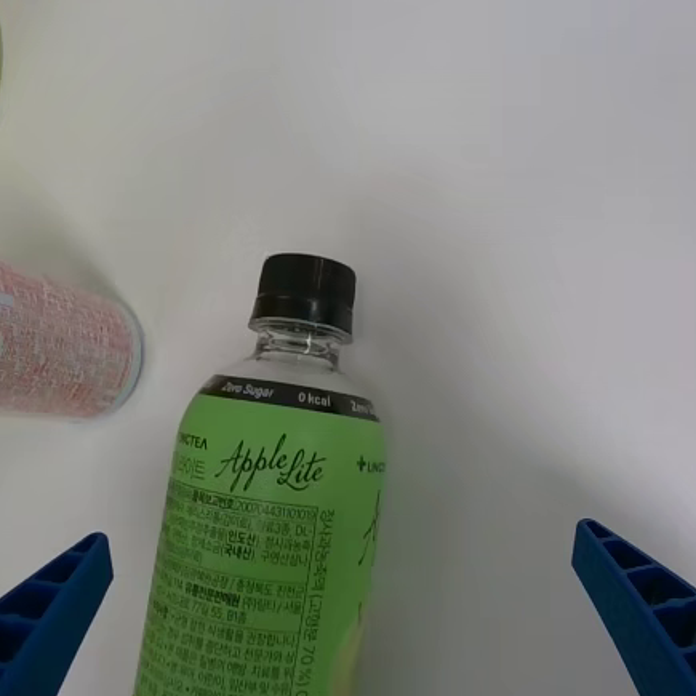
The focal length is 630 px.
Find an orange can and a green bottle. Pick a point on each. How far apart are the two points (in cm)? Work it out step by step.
Orange can: pixel (40, 333), depth: about 19.7 cm
Green bottle: pixel (268, 636), depth: about 15.6 cm
Offset in the image plane: about 10.9 cm
Depth offset = 19.7 - 15.6 = 4.1 cm
Distance = sqrt(offset in the image plane^2 + depth offset^2) = sqrt(10.9^2 + 4.1^2) = 11.6 cm
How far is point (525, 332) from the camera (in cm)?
20.7
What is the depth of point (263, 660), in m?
0.15
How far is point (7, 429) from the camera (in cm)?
26.7
